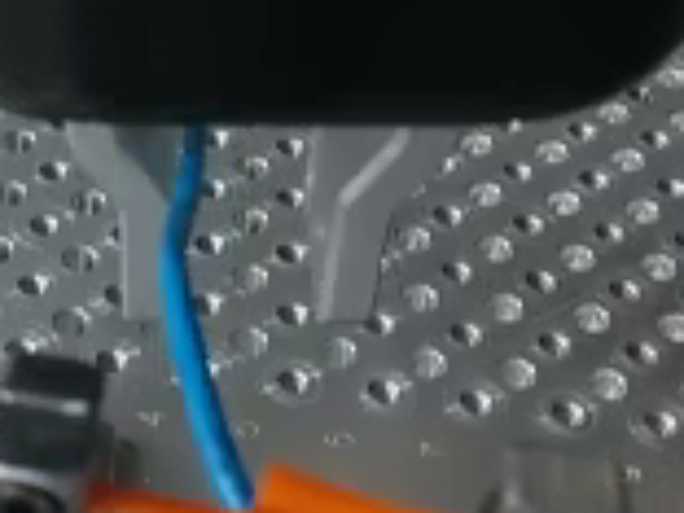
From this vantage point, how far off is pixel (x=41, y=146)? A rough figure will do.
33 cm
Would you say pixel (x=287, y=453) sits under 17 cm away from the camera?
no
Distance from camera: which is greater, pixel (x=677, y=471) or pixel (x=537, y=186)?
pixel (x=537, y=186)
